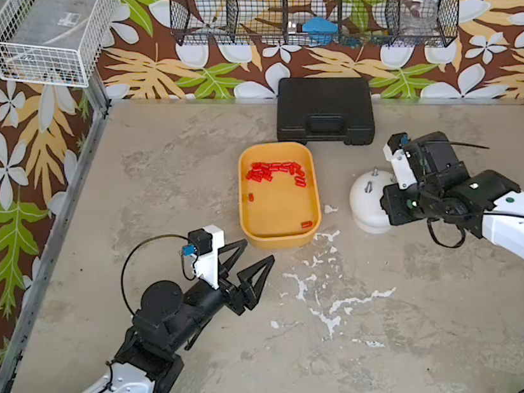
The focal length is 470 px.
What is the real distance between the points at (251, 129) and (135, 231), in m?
0.366
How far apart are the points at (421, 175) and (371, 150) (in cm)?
45.4
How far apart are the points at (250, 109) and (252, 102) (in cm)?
4.1
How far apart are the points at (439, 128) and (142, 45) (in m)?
0.769
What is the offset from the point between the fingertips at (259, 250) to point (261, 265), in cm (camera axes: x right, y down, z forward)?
0.8, 1.3, -5.1
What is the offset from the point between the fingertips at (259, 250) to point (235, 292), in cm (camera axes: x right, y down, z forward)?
-2.8, 4.5, -8.9
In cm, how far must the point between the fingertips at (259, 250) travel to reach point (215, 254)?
10.9
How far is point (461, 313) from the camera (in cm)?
88.9
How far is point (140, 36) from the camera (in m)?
1.108
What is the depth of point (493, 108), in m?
1.231
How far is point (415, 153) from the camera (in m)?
0.673
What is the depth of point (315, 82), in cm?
119.4
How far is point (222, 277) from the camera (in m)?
0.732
